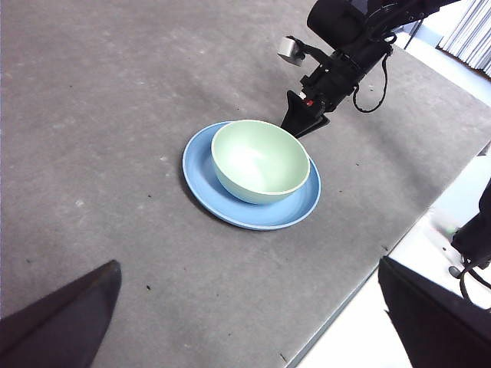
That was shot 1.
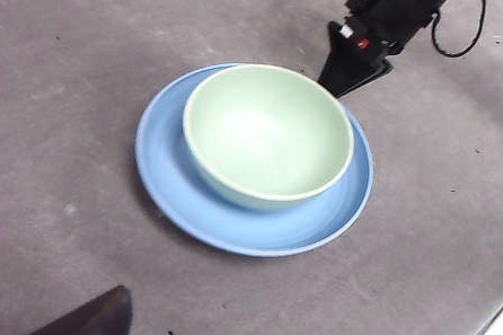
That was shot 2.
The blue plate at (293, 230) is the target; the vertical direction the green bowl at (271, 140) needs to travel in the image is down.
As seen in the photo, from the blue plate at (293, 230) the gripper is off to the right.
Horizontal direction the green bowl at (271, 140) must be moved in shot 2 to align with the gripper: right.
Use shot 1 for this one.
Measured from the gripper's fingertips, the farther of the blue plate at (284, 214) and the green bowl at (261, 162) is the green bowl.
